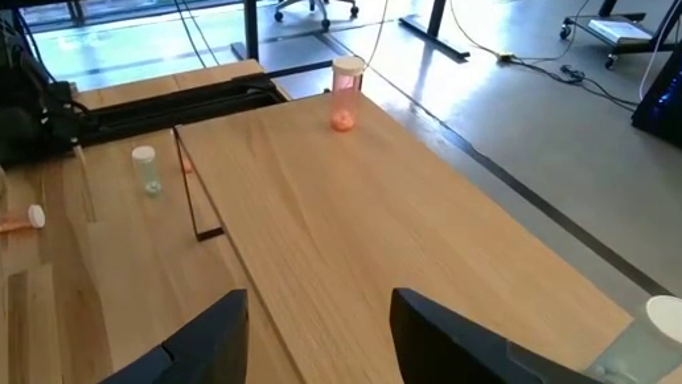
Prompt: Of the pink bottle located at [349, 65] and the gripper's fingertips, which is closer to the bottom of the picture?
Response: The gripper's fingertips

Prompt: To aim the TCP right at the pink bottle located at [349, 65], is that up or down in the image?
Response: Up

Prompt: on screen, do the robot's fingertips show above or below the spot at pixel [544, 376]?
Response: Above

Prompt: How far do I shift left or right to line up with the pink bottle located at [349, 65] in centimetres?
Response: Right 4.2 centimetres

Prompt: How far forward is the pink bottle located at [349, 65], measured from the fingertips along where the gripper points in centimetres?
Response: 29.3 centimetres

